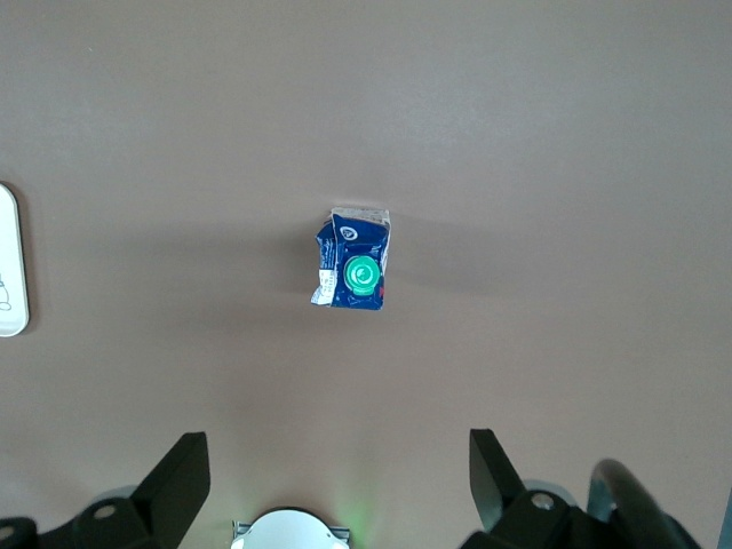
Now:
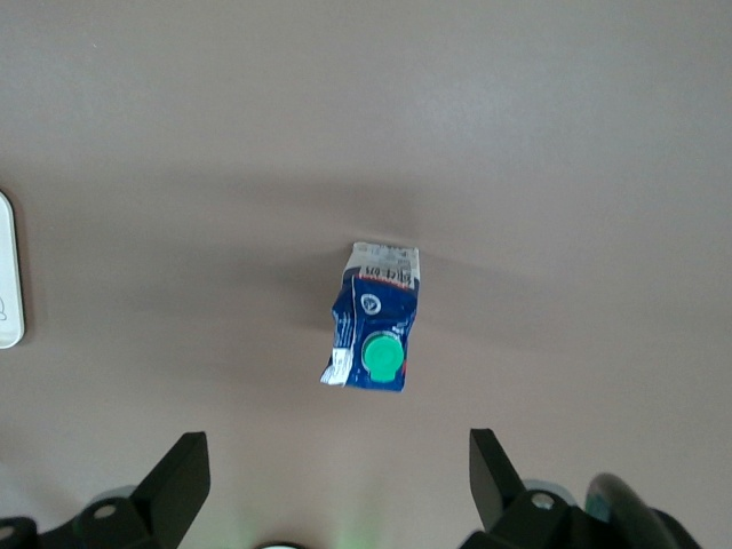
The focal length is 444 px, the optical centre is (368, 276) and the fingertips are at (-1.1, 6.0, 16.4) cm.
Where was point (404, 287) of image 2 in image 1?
[376, 223]
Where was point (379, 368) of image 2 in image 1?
[359, 284]
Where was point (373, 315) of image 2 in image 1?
[351, 240]
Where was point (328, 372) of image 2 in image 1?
[317, 292]
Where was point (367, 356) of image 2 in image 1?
[349, 274]
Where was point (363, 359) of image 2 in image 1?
[345, 279]
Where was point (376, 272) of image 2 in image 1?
[352, 217]
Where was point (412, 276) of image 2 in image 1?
[383, 220]
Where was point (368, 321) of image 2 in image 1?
[348, 245]
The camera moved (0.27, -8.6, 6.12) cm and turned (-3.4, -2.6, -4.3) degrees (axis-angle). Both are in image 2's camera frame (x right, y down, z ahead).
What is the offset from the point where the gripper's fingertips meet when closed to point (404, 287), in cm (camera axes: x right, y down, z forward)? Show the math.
In image 1: (376, 223)
Lens distortion: small
With the camera's turn undone = (376, 223) rotated by (3.4, 2.6, 4.3) degrees = (401, 197)
Parallax in y = 197 − 287 = -90 px
Pixels from centre = 197 − 276 = -79 px
Depth = (focal length × move down − pixels from centre × move ahead) ÷ parallax = (444 × (-8.6) − (-79) × 6.12) ÷ (-90) = (-3818.4 − (-483.48)) ÷ (-90) = -3334.92 ÷ (-90) = 37.1 cm
Right of the camera = (x − centre x) × depth ÷ focal length = (404 − 368) × 37.1 ÷ 444 = 3.0 cm
Down from the camera = (y − centre y) × depth ÷ focal length = (287 − 276) × 37.1 ÷ 444 = 0.9 cm
From the fingertips = (right, down, depth) − fingertips = (3.0, 0.9, 37.1) − (-1.1, 6.0, 16.4) = (4.1, -5.1, 20.7) cm
Between the fingers? no
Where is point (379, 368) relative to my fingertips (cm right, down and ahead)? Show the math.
In image 1: (359, 284)
Lens distortion: small
With the camera's turn undone = (359, 284) rotated by (3.4, 2.6, 4.3) degrees = (380, 258)
Parallax in y = 258 − 368 = -110 px
Pixels from centre = 258 − 276 = -18 px
Depth = (focal length × move down − pixels from centre × move ahead) ÷ parallax = (444 × (-8.6) − (-18) × 6.12) ÷ (-110) = (-3818.4 − (-110.16)) ÷ (-110) = -3708.24 ÷ (-110) = 33.7 cm
Right of the camera = (x − centre x) × depth ÷ focal length = (379 − 368) × 33.7 ÷ 444 = 0.8 cm
Down from the camera = (y − centre y) × depth ÷ focal length = (368 − 276) × 33.7 ÷ 444 = 7.0 cm
From the fingertips = (right, down, depth) − fingertips = (0.8, 7.0, 33.7) − (-1.1, 6.0, 16.4) = (1.9, 1.0, 17.3) cm
Between the fingers? no
